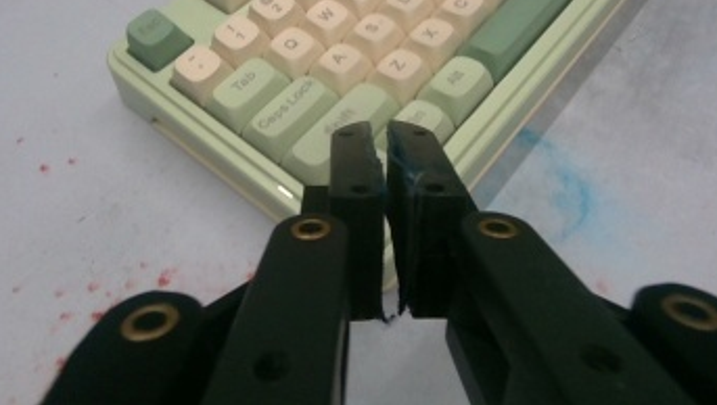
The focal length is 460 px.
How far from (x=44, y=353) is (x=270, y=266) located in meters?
0.128

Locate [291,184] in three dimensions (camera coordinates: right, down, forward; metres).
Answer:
(-0.021, -0.006, 0.143)

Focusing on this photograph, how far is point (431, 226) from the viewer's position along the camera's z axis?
3.27 inches

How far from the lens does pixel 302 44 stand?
0.162 meters

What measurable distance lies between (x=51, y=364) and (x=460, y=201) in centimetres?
14.5

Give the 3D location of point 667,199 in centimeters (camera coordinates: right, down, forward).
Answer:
(10.4, -0.1, 15.2)

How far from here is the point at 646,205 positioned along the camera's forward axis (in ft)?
0.497

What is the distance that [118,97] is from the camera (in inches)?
8.06

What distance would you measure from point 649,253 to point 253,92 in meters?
0.139

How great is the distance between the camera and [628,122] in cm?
16.7

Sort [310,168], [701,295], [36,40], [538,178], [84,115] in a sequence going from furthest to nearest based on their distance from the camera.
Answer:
[36,40], [84,115], [538,178], [310,168], [701,295]

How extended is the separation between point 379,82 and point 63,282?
13.3 centimetres

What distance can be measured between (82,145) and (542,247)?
7.58 inches

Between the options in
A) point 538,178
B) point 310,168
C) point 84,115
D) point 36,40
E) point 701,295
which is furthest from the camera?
point 36,40

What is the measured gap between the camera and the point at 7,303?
0.160 meters

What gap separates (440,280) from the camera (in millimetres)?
87

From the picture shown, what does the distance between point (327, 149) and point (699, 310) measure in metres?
0.100

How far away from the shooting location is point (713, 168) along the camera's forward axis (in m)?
0.155

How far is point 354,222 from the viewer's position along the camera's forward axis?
0.272 ft

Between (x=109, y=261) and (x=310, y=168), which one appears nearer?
(x=310, y=168)

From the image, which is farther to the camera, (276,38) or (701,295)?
(276,38)

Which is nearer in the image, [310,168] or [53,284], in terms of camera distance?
[310,168]

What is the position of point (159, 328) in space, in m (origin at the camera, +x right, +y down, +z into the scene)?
(-0.026, 0.017, 0.060)
